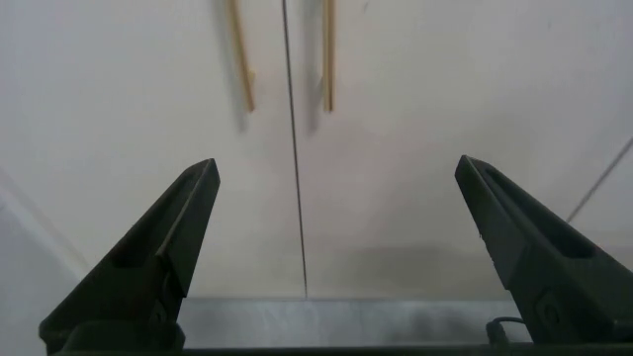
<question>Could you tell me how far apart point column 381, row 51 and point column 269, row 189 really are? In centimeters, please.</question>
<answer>20.8 centimetres.</answer>
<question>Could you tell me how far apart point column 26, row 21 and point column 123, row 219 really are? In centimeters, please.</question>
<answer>26.3 centimetres.</answer>
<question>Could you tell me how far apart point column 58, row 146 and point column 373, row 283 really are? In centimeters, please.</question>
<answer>50.6 centimetres.</answer>
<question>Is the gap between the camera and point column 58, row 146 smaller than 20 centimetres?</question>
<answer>No.</answer>
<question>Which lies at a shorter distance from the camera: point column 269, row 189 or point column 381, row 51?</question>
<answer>Point column 381, row 51.</answer>
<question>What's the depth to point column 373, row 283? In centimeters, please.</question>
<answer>58.3 centimetres.</answer>
